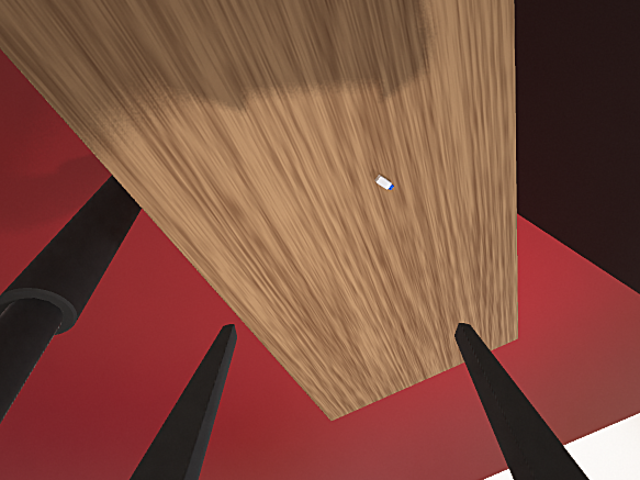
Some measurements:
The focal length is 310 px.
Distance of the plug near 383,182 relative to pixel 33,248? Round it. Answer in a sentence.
distance from pixel 33,248 to the plug near 383,182 is roughly 49 in

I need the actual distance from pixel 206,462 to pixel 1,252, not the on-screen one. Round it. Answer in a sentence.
The distance from pixel 206,462 to pixel 1,252 is 69 in.

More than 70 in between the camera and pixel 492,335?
No.

